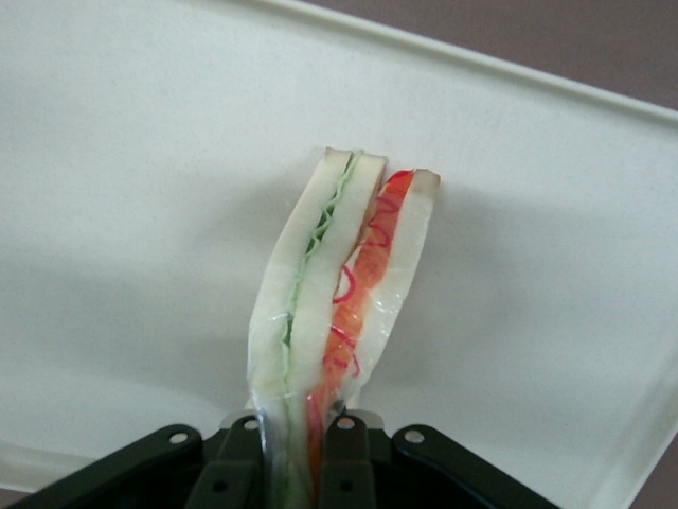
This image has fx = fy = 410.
The sandwich at (340, 286) has a depth from the camera of 5.3 inches.
The spot at (176, 35) has a depth from the camera of 6.5 inches.
The cream tray at (139, 212) has a depth from the camera of 7.4 inches.
The spot at (446, 170) has a depth from the camera of 7.2 inches.
